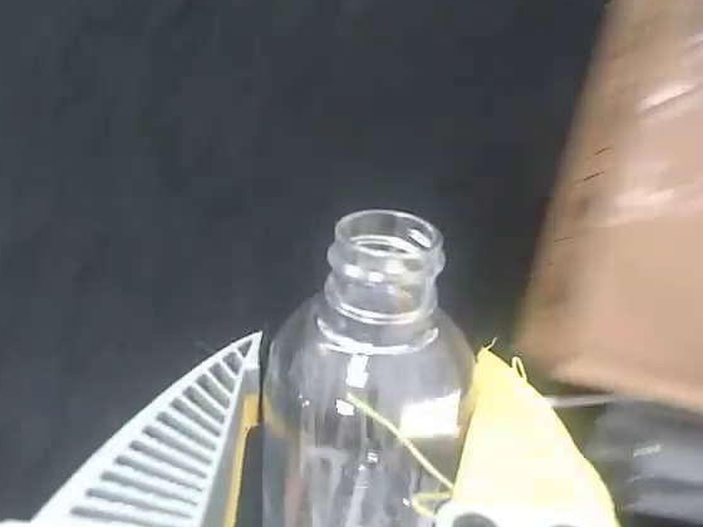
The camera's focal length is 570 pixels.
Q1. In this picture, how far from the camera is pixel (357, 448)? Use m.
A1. Estimated at 0.106m.

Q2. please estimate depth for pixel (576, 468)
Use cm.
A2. Roughly 9.1cm from the viewpoint.

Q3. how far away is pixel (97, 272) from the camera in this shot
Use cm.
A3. Close to 24.4cm.

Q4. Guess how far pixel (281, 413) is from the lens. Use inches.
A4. Its depth is about 4.5in.

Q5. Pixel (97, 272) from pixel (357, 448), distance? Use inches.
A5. Approximately 7.1in.

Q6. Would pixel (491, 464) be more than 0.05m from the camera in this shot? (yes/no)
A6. Yes.

